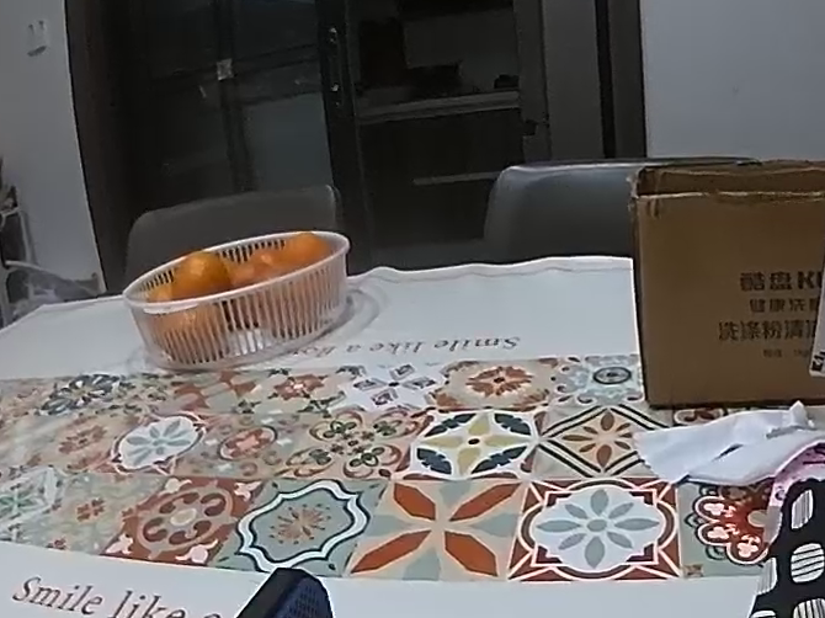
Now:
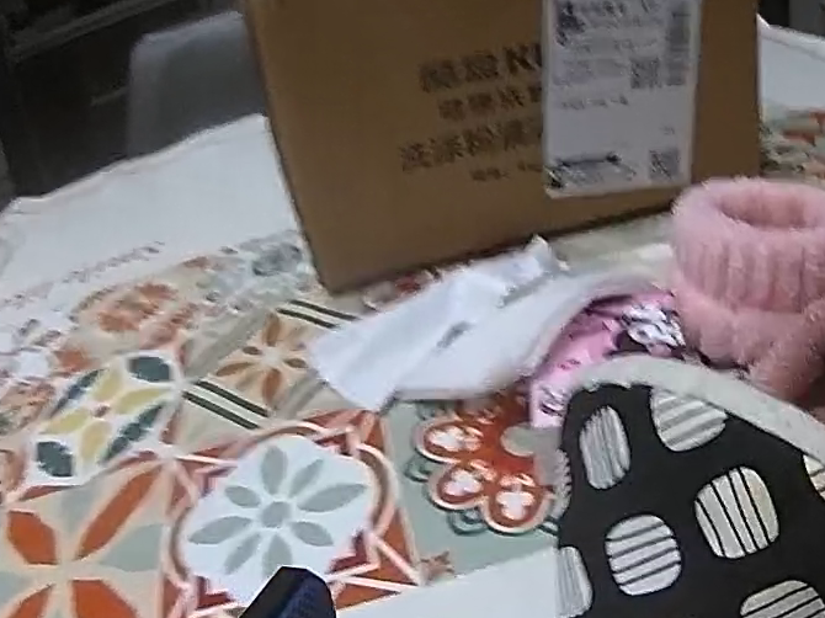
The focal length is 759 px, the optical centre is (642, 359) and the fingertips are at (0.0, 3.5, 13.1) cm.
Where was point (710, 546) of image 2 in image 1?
out of view
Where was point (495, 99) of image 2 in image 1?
[786, 303]
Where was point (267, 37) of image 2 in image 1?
[644, 235]
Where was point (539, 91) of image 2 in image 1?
[816, 303]
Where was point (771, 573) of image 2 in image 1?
out of view
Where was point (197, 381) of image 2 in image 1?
[549, 440]
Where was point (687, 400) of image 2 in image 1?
out of view
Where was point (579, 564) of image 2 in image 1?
[774, 565]
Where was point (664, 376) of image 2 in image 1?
out of view
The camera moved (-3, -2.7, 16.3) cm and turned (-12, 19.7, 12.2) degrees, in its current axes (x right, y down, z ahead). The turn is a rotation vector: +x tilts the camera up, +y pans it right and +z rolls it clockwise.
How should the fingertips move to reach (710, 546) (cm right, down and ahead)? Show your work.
In image 1: out of view, so can't triangulate
Depth by eye ~ 14.8 cm
Right of the camera = (x - centre x) * depth / focal length = (710 - 642) * 14.8 / 759 = 1.3 cm
Down from the camera = (y - centre y) * depth / focal length = (546 - 359) * 14.8 / 759 = 3.6 cm
From the fingertips = (right, down, depth) - fingertips = (1.3, 3.6, 14.8) - (0.0, 3.5, 13.1) = (1.3, 0.1, 1.7) cm
If I closed now, would that point be between the fingertips? no
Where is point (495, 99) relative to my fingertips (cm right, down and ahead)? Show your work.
In image 1: (786, 303)
Lens distortion: too large to triangulate
Depth by eye ~ 31.3 cm
Right of the camera ~ -6.4 cm
Down from the camera ~ -11.4 cm
From the fingertips = (right, down, depth) - fingertips = (-6.4, -11.4, 31.3) - (0.0, 3.5, 13.1) = (-6.4, -14.9, 18.2) cm
If I closed now, would that point be between the fingertips? no
